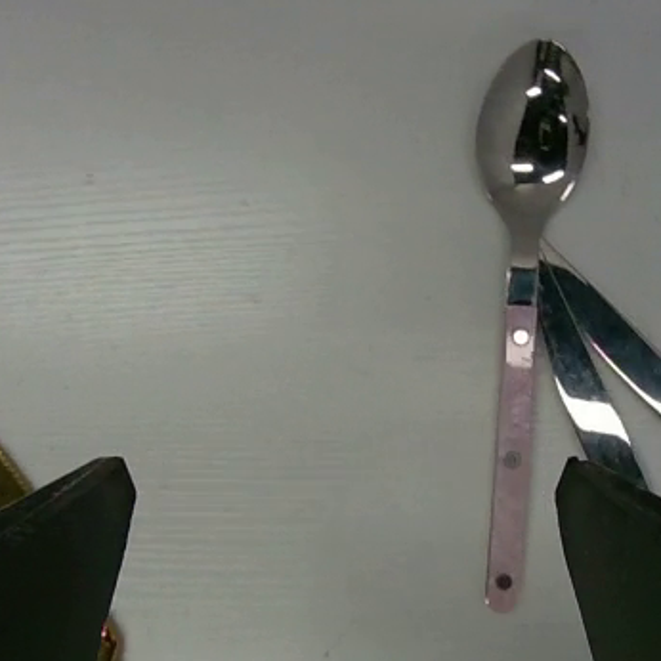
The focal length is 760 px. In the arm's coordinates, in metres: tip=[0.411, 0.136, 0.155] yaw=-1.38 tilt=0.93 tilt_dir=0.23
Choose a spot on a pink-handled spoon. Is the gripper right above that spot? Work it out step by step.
Pink-handled spoon: at (518, 356)
Where the gripper would land: (368, 454)
Offset right in the image ≈ 0.057 m
Offset up in the image ≈ 0.038 m
Image right, in the arm's axes = (cos(yaw), sin(yaw)) = (cos(-1.38), sin(-1.38)) = (0.190, -0.982)
Image up, in the arm's axes = (-sin(yaw), cos(yaw)) = (0.982, 0.190)
Move = offset right × image right + offset up × image up = 0.057 × (0.190, -0.982) + 0.038 × (0.982, 0.190) = (0.048, -0.049) m
Target = tip + move = (0.411, 0.136) + (0.048, -0.049) = (0.459, 0.087) m
Distance to move = √(0.048² + (-0.049)²) = 0.069 m
Lined up (within 0.02 m)? 0.069 ≥ 0.02, so no
